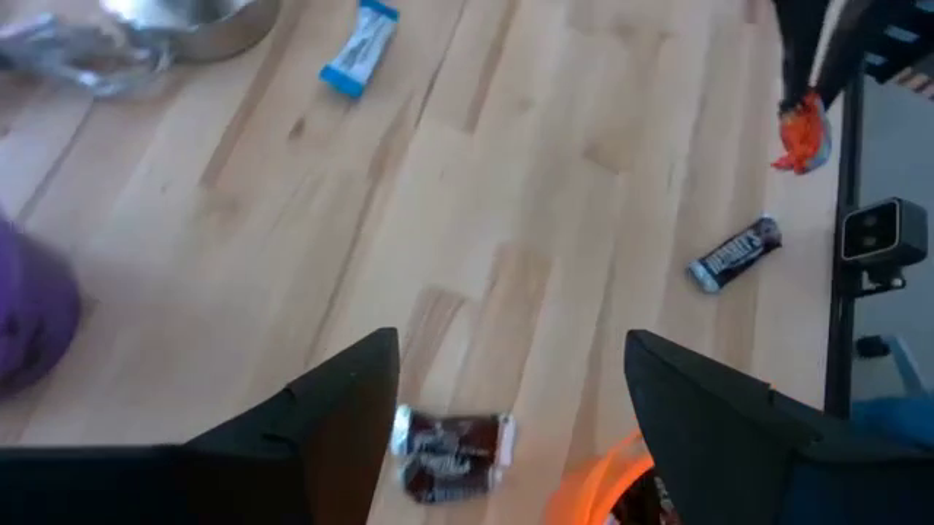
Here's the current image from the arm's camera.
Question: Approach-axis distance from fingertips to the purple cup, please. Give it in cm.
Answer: ~14.1 centimetres

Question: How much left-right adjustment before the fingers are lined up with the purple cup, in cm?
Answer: left 25.2 centimetres

